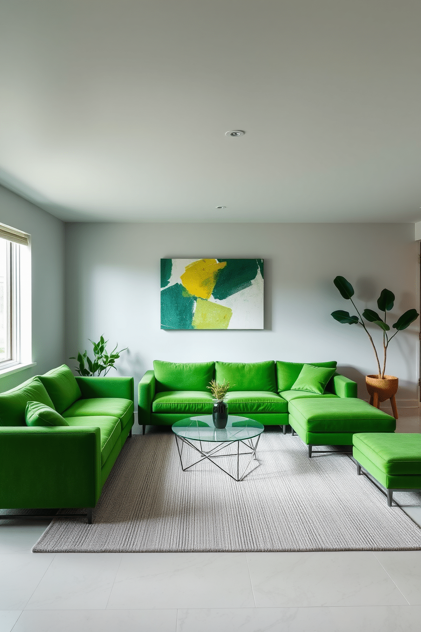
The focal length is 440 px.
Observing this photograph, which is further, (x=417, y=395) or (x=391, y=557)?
(x=417, y=395)

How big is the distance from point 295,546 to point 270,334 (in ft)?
11.8

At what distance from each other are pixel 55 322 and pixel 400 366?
4.68 meters

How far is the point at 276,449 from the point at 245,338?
1.83m

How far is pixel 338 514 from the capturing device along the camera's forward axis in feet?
10.1

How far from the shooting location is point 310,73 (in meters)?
2.15

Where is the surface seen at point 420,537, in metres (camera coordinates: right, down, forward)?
(1.32, 1.39, 2.75)

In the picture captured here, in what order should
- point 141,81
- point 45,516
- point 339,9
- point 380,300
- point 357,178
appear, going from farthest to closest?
point 380,300 → point 357,178 → point 45,516 → point 141,81 → point 339,9

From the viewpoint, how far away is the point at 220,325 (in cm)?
596

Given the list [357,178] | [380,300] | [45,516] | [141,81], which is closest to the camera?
[141,81]

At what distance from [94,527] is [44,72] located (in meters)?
2.68

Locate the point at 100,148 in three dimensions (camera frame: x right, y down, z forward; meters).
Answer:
(-0.80, -1.21, 3.18)

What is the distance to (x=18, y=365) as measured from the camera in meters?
4.63

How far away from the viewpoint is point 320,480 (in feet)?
12.1

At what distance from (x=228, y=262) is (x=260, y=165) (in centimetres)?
245

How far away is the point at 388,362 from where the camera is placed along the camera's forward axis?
607 centimetres

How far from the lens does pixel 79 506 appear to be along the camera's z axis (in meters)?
2.90

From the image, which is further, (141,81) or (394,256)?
(394,256)

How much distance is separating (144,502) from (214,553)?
836mm

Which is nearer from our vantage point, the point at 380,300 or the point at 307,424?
the point at 307,424

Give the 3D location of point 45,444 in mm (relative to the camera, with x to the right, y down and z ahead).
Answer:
(-1083, 841, 2881)

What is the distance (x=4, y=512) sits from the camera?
10.2 ft

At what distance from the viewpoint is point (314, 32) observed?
5.95ft
